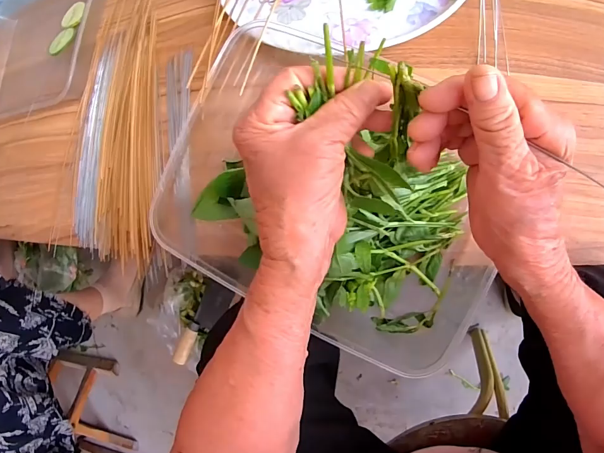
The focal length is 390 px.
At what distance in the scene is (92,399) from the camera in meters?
0.927

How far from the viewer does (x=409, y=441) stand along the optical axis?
17.00 inches

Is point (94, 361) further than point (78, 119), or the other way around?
point (94, 361)

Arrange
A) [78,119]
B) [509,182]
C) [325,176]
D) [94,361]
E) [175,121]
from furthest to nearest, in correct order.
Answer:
[94,361], [78,119], [175,121], [325,176], [509,182]

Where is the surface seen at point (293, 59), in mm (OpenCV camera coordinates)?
(-13, -190, 416)

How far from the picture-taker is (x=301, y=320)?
0.236m

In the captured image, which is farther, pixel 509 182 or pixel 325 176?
pixel 325 176

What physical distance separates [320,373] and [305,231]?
0.793 feet

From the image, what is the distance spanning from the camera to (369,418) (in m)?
0.726

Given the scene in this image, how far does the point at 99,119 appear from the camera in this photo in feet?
1.689

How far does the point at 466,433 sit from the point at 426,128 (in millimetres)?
406

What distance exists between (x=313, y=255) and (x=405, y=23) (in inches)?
13.22

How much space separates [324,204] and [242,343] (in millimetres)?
101

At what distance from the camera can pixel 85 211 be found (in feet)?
1.728

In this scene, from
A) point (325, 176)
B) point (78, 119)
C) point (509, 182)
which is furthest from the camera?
point (78, 119)

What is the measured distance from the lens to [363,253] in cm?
38.4

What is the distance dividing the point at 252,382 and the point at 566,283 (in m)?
0.199

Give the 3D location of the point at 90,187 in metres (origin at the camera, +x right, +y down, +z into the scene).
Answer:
(-0.320, -0.057, 0.522)

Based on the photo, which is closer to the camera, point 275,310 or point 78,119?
point 275,310

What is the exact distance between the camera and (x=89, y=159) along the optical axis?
1.710ft

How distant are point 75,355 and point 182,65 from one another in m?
0.870

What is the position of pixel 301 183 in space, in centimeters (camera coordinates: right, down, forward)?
(-0.1, -2.3, 20.4)

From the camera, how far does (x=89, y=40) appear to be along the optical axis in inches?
21.08
